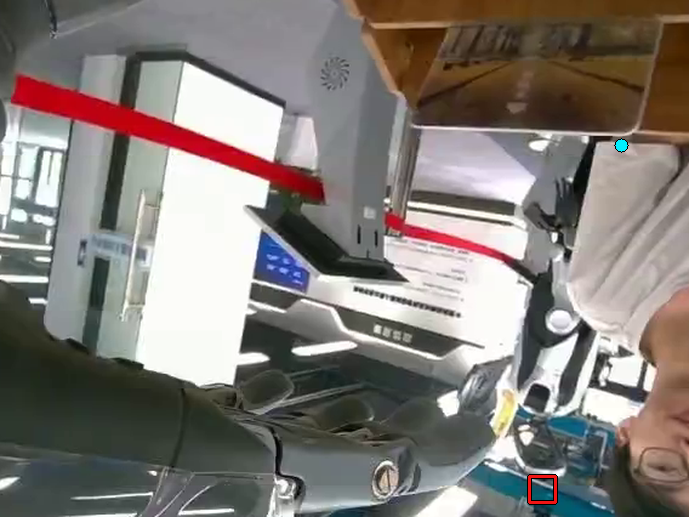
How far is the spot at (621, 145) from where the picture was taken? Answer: 30.6 inches
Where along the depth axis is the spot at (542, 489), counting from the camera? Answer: 169.7 inches
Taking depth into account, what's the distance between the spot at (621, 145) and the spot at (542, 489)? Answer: 169.5 inches
